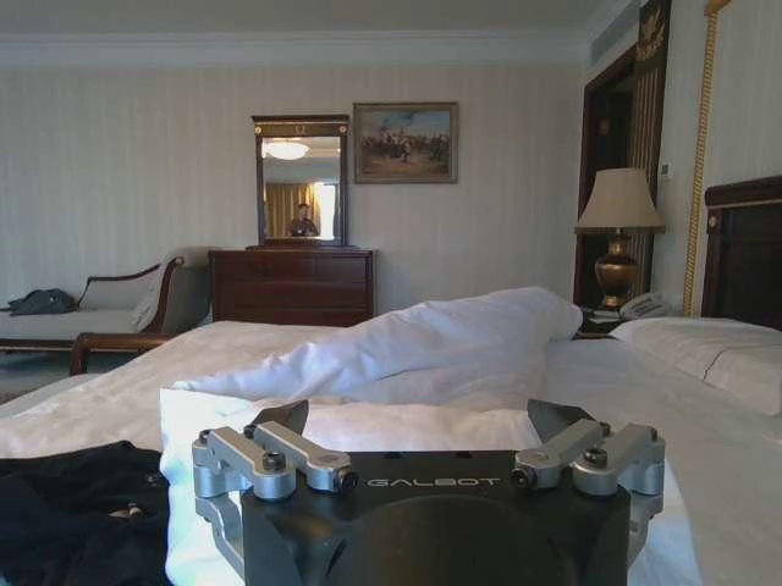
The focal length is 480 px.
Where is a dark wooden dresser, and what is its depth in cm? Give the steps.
Location: (270, 286)
Opposite edges: (211, 286), (373, 286)
Size in the image = 373 - 211 = 162 px
Physical size: about 108.7 cm
Distance from the camera = focal length * physical size / size in the image = 480 * 108.7 / 162 = 322.1 cm
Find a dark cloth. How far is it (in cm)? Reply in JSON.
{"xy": [61, 534], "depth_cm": 50.4}
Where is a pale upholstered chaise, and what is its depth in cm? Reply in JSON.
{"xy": [161, 299], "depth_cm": 301.4}
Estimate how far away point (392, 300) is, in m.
3.64
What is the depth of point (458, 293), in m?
3.62
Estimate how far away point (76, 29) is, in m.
3.33
